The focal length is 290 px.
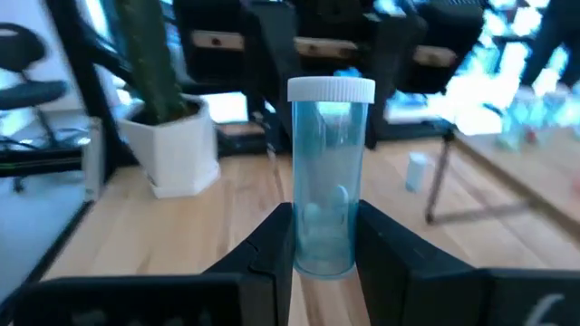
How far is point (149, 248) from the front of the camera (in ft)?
1.317

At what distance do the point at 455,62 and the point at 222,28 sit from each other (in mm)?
155

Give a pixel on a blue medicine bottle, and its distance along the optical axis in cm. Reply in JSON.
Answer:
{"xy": [327, 181], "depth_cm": 9.1}

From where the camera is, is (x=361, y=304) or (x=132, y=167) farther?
(x=132, y=167)

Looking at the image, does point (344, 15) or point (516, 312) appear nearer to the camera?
point (516, 312)

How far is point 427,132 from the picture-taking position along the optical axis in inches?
26.69

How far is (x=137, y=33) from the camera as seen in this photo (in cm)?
36.7

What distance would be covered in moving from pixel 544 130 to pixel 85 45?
0.655m

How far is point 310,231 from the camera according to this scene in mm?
94

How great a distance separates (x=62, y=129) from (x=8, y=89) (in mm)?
493

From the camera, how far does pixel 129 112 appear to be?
45.4cm

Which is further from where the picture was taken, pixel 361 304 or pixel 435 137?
pixel 435 137

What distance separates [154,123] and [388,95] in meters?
0.396

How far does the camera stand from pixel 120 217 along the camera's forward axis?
457 millimetres

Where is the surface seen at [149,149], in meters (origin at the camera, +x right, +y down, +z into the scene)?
(-0.222, -0.020, 0.442)

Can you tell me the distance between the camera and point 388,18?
0.597ft

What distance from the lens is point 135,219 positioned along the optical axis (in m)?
0.453

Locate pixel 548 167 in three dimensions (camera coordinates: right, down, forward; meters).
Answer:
(0.254, 0.005, 0.292)
